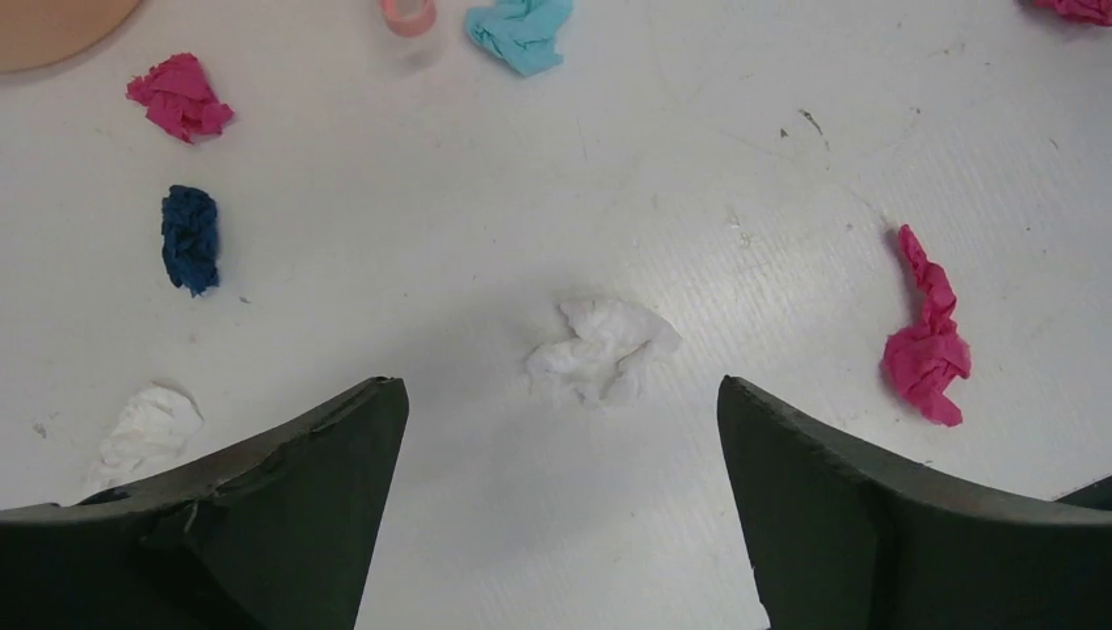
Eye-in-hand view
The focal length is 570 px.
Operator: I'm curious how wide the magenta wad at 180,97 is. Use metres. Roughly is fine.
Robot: It measures about 0.04 m.
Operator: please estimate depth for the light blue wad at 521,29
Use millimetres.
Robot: 304 mm from the camera.
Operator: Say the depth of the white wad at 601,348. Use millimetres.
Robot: It's about 295 mm away.
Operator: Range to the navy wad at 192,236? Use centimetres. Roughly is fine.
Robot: 30 cm from the camera.
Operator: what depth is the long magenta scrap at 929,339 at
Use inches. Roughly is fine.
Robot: 11 in from the camera.
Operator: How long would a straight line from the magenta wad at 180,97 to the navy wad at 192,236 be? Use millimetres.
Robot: Estimated: 76 mm.
